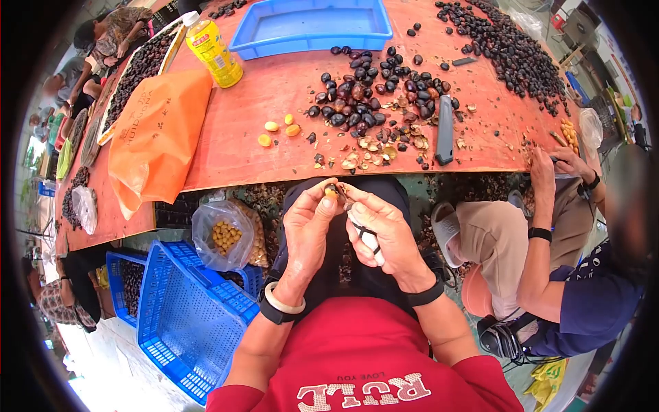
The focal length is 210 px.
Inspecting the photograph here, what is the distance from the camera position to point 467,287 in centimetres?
67.8

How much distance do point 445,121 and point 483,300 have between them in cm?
66.2

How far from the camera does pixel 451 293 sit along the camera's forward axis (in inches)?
27.18

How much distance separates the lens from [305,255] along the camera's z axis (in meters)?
0.26

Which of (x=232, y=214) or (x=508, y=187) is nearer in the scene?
(x=232, y=214)

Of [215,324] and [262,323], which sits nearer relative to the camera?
[262,323]

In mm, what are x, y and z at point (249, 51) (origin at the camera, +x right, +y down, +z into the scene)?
(-194, -341, 358)

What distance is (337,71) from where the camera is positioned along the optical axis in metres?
0.38

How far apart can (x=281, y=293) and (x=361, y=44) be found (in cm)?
49.9

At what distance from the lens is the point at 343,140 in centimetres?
35.6

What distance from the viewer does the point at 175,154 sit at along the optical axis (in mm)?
327

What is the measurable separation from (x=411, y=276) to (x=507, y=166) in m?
0.34

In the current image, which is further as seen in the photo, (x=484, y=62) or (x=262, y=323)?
(x=484, y=62)

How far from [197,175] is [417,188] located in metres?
0.70

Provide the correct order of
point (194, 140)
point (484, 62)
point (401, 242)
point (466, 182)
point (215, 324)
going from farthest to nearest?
point (466, 182) > point (215, 324) > point (484, 62) > point (194, 140) > point (401, 242)

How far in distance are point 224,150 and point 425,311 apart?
450mm

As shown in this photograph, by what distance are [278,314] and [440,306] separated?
0.779ft

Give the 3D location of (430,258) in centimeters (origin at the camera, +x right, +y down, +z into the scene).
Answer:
(14.6, 8.5, 29.3)

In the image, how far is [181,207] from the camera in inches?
25.41

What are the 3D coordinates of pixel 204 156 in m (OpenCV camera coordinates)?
(-0.264, -0.093, 0.363)

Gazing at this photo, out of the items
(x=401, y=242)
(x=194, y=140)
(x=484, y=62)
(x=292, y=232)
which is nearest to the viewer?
(x=401, y=242)

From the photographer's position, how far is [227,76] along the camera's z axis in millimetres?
352

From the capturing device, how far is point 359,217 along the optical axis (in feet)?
0.84
